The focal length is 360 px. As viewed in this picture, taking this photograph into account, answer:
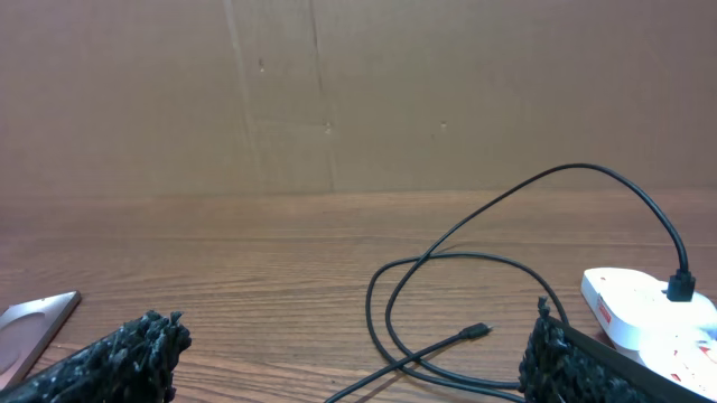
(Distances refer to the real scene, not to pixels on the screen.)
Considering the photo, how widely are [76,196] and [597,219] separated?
38.60 inches

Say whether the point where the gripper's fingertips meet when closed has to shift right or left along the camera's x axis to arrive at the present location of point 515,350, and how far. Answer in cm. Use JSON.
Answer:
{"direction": "right", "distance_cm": 13.8}

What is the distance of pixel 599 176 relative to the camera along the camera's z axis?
1.840ft

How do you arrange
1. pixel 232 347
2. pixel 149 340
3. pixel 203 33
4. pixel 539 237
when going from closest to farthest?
pixel 149 340, pixel 232 347, pixel 539 237, pixel 203 33

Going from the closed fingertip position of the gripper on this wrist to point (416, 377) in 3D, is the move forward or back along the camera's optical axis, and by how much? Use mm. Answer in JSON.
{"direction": "forward", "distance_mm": 200}

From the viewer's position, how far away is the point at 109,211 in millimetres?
695

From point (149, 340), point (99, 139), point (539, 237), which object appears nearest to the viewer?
point (149, 340)

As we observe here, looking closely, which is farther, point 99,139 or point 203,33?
point 99,139

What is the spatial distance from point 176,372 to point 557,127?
0.583 m

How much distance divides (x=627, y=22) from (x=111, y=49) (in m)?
0.810

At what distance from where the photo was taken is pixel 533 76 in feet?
1.733

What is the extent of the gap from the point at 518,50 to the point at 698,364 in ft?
1.391

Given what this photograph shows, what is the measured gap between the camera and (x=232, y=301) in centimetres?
40.8

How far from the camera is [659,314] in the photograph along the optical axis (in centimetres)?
26.1

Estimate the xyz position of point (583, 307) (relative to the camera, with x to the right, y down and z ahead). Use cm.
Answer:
(21.8, 10.3, 34.5)

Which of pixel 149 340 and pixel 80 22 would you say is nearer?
pixel 149 340

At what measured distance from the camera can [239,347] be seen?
13.54 inches

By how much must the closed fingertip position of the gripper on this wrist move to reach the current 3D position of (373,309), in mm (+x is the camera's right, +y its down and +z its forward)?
(19, 78, 278)

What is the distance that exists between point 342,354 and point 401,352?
2.09 inches

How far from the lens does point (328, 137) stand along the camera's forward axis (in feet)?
2.051

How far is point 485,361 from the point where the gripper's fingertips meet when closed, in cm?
25.6

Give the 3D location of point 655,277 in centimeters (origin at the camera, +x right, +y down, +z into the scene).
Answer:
(31.2, 8.0, 37.4)

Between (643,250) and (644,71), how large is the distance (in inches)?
10.26

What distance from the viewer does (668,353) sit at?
0.856 feet

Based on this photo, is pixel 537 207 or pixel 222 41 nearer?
pixel 537 207

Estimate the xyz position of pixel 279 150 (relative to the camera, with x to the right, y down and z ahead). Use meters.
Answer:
(-0.136, -0.089, 0.653)

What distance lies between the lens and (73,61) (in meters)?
0.657
